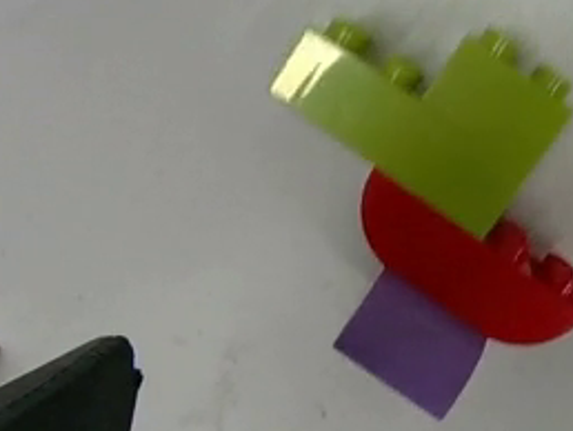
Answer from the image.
- Find out if point x=72, y=361 is farther than 6 centimeters from the camera
[1] Yes
[2] No
- 1
- What's the camera depth reading for point x=454, y=158?
[1] 13 centimeters
[2] 8 centimeters
[3] 32 centimeters
[4] 21 centimeters
- 4
- Camera distance of point x=523, y=307?
[1] 44 centimeters
[2] 30 centimeters
[3] 63 centimeters
[4] 21 centimeters
- 4
- What's the distance from my viewpoint to point x=420, y=52?
[1] 24 centimeters
[2] 12 centimeters
- 1
- how about point x=365, y=23, is it farther than 10 centimeters from the camera
[1] Yes
[2] No
- 1
